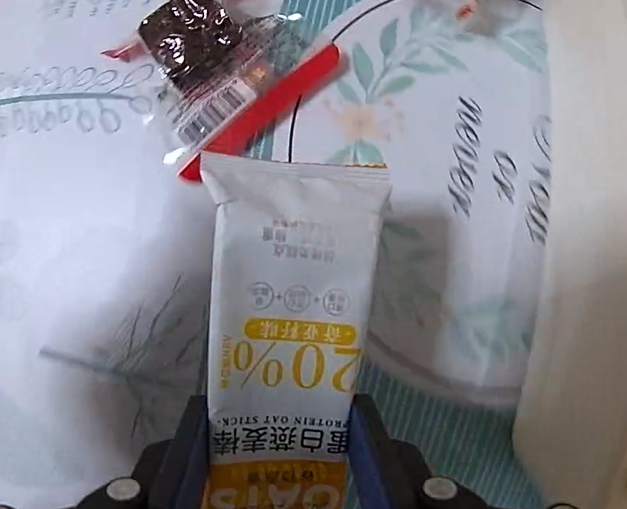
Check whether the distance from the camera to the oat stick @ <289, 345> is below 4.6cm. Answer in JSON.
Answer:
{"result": false}
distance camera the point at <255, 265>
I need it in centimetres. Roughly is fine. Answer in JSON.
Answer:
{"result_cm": 10}
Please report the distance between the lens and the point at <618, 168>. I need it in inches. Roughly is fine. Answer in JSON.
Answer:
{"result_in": 4}
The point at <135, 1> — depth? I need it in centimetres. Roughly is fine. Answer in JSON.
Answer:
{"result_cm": 19}
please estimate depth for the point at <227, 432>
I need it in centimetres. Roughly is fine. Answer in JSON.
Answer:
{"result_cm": 10}
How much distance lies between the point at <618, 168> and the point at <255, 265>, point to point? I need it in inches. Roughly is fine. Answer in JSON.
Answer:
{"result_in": 4}
